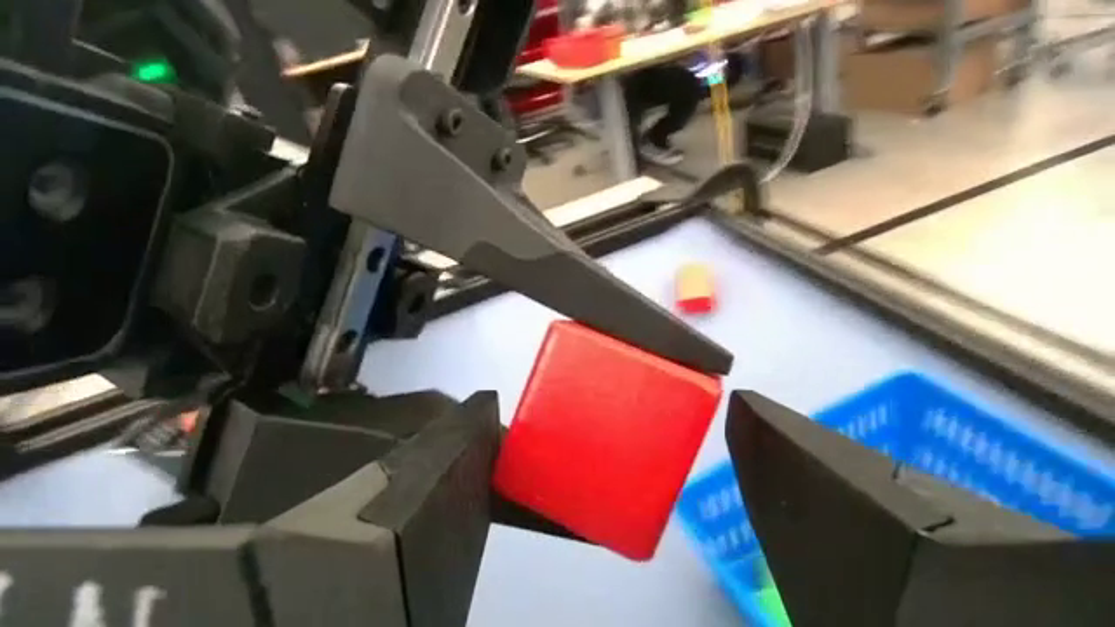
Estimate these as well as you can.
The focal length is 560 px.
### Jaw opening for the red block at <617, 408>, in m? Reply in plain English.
To grasp the red block at <617, 408>, the gripper must open about 0.032 m.

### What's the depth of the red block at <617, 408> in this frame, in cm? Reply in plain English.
The camera is separated from the red block at <617, 408> by 9.8 cm.

